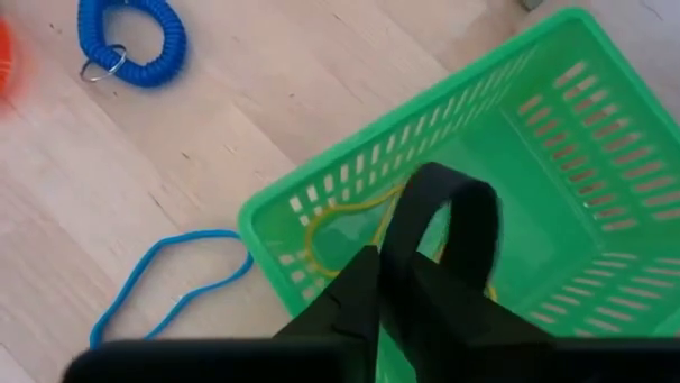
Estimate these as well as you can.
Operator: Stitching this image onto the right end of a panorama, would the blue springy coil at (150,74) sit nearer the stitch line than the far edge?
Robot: yes
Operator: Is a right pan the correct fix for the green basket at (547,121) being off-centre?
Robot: yes
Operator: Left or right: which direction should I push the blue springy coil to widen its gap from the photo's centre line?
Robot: left
